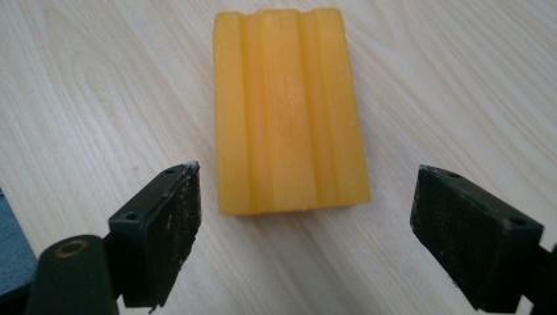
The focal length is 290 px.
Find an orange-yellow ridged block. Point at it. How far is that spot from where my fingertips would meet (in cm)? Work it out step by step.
Where the fingertips would meet: pixel (300, 173), depth: about 11.2 cm
Orange-yellow ridged block: pixel (290, 159), depth: about 13.4 cm
Forward = object depth - fingertip depth = 13.4 - 11.2 = 2.2 cm
Right of the fingertips: about -0.3 cm
Down from the fingertips: about -0.5 cm
Total distance = sqrt(forward^2 + right^2 + down^2) = sqrt(2.2^2 + (-0.3)^2 + (-0.5)^2) = 2.3 cm
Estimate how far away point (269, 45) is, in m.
0.147
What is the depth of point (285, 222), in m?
0.159
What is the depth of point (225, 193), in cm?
13.1
